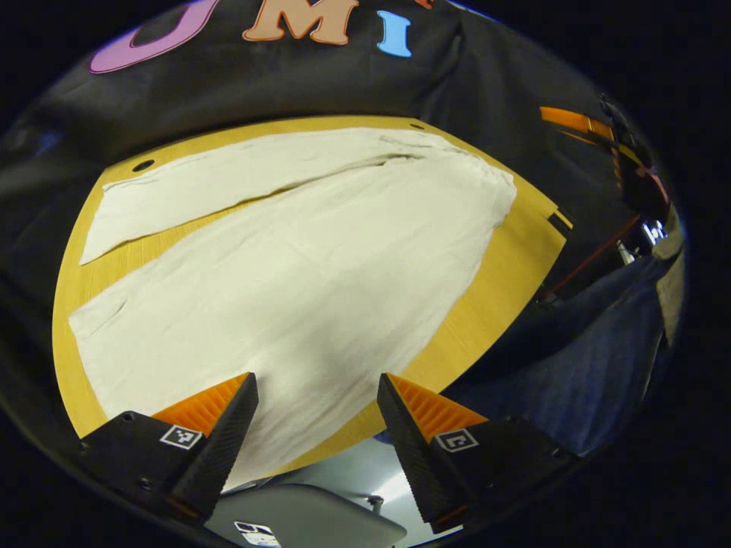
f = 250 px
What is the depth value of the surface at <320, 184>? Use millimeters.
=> 322
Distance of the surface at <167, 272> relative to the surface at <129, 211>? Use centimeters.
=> 18.2
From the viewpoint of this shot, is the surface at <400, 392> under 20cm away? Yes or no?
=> yes
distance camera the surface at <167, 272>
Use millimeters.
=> 186
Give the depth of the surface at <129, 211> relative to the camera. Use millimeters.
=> 221
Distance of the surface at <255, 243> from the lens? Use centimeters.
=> 23.1
